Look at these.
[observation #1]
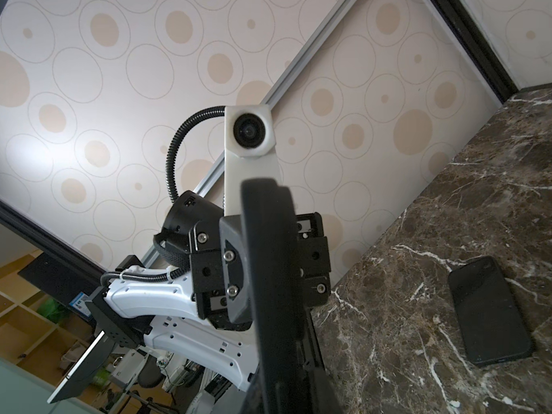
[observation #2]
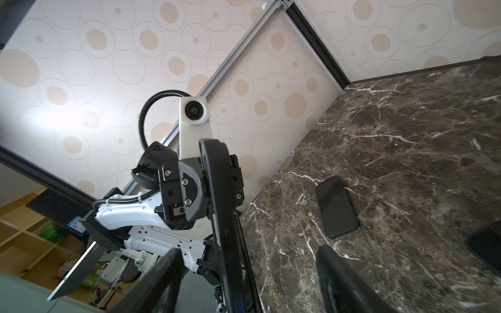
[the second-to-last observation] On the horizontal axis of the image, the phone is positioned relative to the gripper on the right.
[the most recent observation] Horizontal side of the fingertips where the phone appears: right
